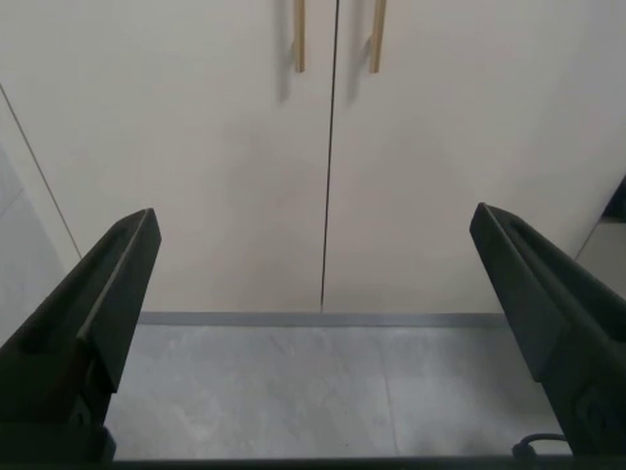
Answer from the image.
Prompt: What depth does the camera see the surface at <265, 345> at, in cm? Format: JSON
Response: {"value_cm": 88.1}

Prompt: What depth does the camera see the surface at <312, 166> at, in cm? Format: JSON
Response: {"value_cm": 60.3}

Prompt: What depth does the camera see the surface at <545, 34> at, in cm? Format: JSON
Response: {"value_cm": 48.9}

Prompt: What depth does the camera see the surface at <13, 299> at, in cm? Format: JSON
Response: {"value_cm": 58.6}

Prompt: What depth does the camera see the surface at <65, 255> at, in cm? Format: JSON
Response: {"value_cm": 70.6}

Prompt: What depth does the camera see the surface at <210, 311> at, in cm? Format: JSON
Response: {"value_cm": 81.5}

